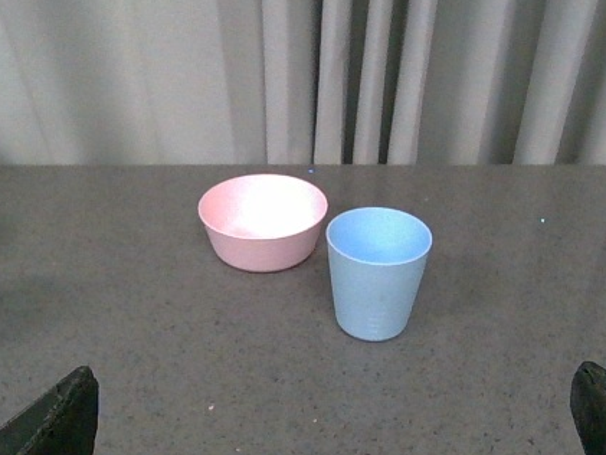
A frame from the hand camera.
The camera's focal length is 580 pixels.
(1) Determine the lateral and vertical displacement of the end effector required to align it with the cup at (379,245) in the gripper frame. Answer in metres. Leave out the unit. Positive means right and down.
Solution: (0.066, 0.157)
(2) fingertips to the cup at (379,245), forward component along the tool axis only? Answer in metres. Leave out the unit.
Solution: 0.325
